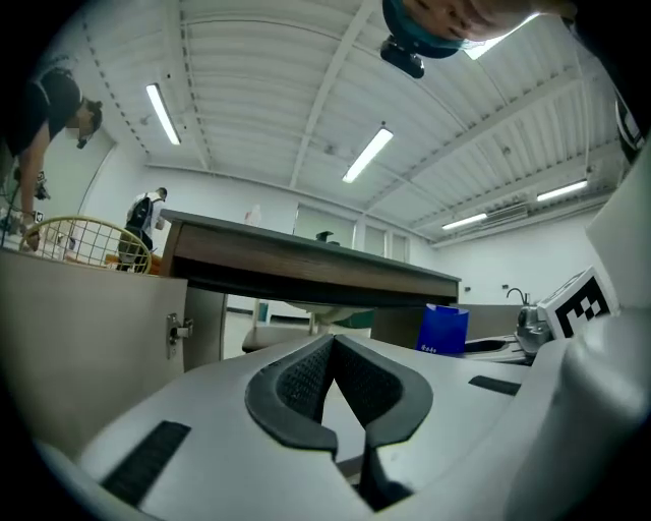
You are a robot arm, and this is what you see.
Input: What depth does the camera see the surface at <435, 262> at?
Output: Somewhere near 4.5 m.
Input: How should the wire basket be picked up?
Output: Grip it firmly by the rim and keep it level so nothing falls out.
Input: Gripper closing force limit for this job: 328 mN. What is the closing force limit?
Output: 328 mN
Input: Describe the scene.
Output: A wide-angle view from a gripper shows a white-walled room with a dark-topped table or counter and long ceiling lights. A yellow wire basket and a person leaning over are on the left, with another person wearing a backpack behind them. A blue box-like item, a faucet and a black-and-white marker are on the right.
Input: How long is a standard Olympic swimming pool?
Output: A standard Olympic swimming pool is 50 metres long.
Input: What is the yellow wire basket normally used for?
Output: Holding or carrying items
